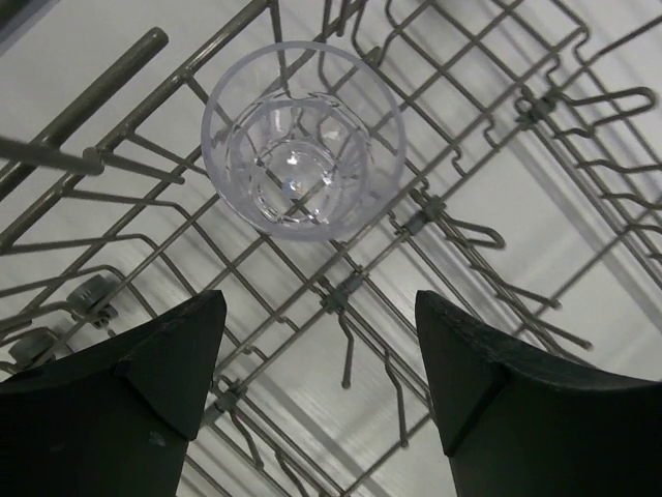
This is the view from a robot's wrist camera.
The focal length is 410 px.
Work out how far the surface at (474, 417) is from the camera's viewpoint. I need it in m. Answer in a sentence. In this image, the depth of the surface at (474, 417) is roughly 0.089 m.
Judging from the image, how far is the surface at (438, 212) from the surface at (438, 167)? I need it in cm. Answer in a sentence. The real-world distance between the surface at (438, 212) and the surface at (438, 167) is approximately 5.7 cm.
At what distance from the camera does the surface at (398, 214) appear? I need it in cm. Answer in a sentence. From where the picture was taken, the surface at (398, 214) is about 30.2 cm away.
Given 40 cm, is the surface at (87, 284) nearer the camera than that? Yes.
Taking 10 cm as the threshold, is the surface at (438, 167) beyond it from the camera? Yes.
